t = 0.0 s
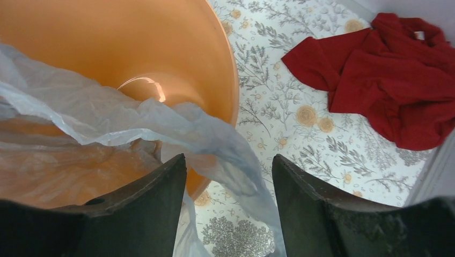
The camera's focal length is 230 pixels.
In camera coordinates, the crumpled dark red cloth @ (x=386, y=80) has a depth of 15.3 in.
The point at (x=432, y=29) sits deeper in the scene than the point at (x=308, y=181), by 12.7 in.
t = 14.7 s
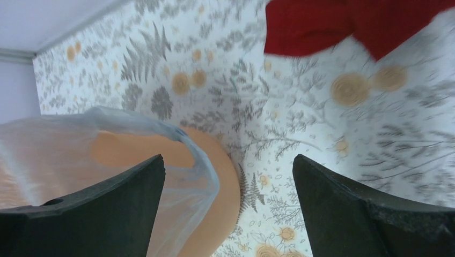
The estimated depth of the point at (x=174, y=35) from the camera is 15.6 in.
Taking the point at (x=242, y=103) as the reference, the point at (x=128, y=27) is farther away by 4.6 in.
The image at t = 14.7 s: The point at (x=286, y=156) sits 12.4 in from the camera.
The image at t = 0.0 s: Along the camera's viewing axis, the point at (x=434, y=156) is 17.3 in out.
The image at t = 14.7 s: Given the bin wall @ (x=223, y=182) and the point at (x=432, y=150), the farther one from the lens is the bin wall @ (x=223, y=182).
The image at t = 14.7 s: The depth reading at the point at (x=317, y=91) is 11.2 in.
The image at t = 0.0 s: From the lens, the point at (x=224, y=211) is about 15.8 in away.
